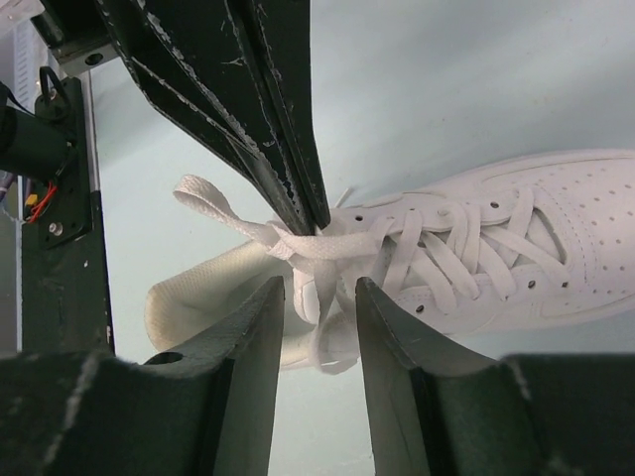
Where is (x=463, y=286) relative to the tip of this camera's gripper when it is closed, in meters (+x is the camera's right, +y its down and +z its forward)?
(0.059, 0.002, 0.009)

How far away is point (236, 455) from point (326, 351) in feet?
0.304

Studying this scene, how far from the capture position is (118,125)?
412mm

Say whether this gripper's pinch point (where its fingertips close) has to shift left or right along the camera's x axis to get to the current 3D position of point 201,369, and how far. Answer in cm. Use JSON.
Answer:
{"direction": "left", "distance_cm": 1.9}

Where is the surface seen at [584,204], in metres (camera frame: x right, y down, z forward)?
(0.121, -0.016, 0.176)

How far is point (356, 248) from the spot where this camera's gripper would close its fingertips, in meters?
0.023

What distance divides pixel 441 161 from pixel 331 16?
167 millimetres

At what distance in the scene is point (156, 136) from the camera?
1.265 ft

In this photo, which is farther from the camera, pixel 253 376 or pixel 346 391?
pixel 346 391

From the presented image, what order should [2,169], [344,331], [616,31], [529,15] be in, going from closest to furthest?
1. [344,331]
2. [616,31]
3. [529,15]
4. [2,169]

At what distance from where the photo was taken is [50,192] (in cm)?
40.9

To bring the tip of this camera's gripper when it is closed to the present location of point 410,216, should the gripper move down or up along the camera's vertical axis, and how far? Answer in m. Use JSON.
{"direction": "up", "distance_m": 0.027}

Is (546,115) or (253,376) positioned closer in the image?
(253,376)

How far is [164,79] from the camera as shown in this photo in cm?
11.7

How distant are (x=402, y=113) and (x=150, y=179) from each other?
247 mm

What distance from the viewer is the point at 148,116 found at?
0.396 m

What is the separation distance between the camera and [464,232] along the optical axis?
6.62 inches

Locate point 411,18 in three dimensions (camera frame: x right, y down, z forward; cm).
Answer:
(6.9, -17.2, 29.8)

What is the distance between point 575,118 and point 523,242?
4.92 inches

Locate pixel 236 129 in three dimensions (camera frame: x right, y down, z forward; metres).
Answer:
(-0.023, -0.030, 0.105)

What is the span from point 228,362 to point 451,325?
12.6cm

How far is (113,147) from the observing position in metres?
0.408

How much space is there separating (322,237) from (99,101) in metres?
0.418

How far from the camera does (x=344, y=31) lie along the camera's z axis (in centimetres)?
32.0

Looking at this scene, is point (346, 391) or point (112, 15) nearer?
point (112, 15)

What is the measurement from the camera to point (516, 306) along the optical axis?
171mm

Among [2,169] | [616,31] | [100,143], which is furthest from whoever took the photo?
[100,143]
